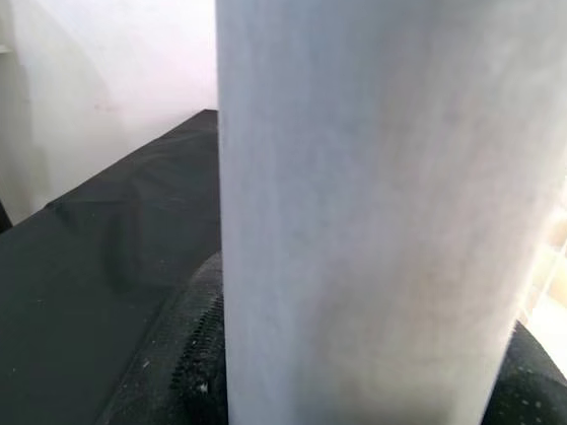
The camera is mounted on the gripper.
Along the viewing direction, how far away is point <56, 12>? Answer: It's roughly 78.4 cm from the lens.
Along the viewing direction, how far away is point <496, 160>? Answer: It's roughly 4.5 cm from the lens.
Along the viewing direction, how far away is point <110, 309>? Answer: It's roughly 30.3 cm from the lens.
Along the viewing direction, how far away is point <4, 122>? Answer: It's roughly 90.2 cm from the lens.
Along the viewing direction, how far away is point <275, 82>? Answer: It's roughly 4.6 cm from the lens.
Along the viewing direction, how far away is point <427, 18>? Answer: It's roughly 4.0 cm from the lens.
